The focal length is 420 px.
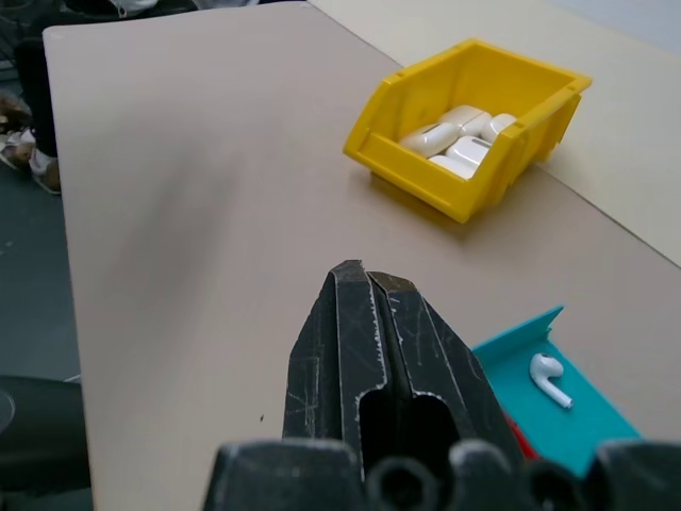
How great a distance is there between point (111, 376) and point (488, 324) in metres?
0.21

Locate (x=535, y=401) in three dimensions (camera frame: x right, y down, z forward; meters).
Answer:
(0.102, 0.076, 0.212)

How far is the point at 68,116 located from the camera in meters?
0.41

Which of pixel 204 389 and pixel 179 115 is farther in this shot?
pixel 179 115

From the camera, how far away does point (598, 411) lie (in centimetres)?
21.1

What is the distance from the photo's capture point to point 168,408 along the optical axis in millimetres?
212

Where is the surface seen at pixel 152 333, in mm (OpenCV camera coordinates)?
(-106, 46, 242)

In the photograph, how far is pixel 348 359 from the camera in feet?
0.20

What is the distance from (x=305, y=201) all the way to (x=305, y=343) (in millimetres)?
266

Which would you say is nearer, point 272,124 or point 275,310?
point 275,310

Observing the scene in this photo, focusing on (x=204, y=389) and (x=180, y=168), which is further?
(x=180, y=168)

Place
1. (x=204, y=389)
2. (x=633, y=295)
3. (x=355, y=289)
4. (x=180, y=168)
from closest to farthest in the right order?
(x=355, y=289) → (x=204, y=389) → (x=633, y=295) → (x=180, y=168)

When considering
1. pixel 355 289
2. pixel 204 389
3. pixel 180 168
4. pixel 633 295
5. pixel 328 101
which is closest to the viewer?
pixel 355 289

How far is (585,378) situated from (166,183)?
32.0 centimetres

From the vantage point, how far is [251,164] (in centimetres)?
36.0

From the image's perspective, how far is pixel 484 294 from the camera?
0.27 m

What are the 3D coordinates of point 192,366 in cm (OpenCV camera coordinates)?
(-7.8, 6.2, 22.9)

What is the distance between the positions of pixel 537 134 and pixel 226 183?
24.6 centimetres

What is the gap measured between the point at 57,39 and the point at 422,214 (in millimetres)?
553

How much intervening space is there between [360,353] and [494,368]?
18.5 centimetres

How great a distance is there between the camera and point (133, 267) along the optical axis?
0.28 meters

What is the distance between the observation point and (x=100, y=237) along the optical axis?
29.5 cm

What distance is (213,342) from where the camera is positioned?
0.787 ft
